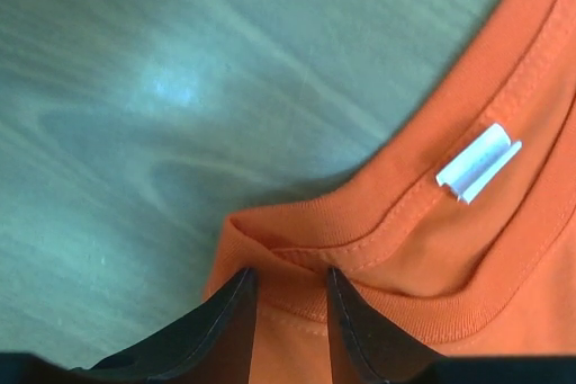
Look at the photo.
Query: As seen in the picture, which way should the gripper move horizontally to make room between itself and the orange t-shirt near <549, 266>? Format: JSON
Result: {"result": "left"}
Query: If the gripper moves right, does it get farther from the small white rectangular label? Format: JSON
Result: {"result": false}
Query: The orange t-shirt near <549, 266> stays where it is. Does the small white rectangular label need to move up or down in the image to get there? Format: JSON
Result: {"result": "down"}
